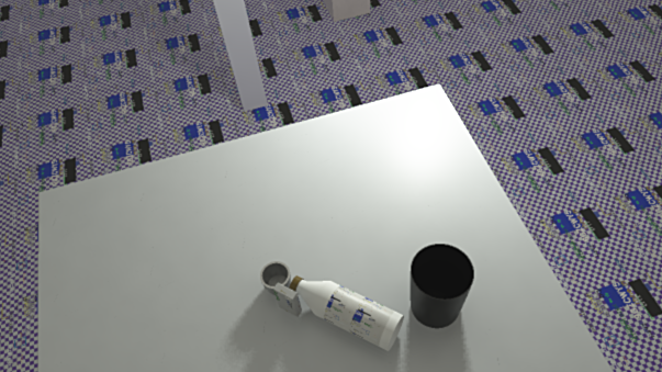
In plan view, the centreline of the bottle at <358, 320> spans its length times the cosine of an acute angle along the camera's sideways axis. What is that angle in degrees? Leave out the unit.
29
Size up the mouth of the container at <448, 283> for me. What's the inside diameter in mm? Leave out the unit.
95
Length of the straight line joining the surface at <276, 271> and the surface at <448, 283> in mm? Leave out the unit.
304
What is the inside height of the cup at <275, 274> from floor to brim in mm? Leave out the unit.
36
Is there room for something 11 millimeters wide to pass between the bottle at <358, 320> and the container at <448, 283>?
Yes.
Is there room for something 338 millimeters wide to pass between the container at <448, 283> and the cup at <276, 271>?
No.
